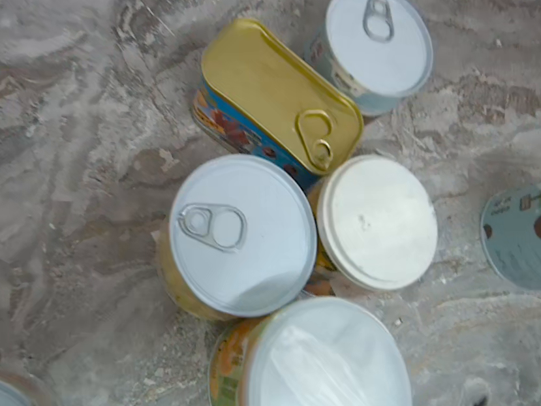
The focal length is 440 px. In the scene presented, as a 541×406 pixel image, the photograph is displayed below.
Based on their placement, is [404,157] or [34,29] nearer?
[34,29]

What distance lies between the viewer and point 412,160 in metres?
0.341

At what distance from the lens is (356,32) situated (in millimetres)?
273

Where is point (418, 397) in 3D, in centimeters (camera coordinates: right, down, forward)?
(9.5, 11.8, 29.4)

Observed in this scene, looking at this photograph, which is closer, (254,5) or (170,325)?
(170,325)

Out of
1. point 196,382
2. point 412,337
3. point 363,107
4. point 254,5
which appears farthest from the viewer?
point 254,5

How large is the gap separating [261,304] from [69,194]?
0.129 m

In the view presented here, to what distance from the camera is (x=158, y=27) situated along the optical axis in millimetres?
295

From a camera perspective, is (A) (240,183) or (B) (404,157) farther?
(B) (404,157)

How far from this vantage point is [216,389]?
9.11 inches

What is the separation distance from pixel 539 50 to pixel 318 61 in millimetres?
274

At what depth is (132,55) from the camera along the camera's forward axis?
11.16 inches

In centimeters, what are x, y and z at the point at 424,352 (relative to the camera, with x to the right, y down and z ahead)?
(10.2, 9.4, 30.3)

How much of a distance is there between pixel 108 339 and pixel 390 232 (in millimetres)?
160

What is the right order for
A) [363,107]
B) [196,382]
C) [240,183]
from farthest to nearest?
[363,107]
[196,382]
[240,183]

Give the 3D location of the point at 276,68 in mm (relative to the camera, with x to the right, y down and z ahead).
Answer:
(3, -75, 261)

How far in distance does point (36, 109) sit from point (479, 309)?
0.324m

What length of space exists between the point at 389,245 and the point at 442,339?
0.123 meters

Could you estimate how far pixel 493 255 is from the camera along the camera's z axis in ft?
1.108

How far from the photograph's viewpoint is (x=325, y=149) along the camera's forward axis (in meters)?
0.258

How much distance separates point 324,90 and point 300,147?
0.133ft

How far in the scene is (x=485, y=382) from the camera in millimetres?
313

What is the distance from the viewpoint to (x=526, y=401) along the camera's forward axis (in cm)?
32.2
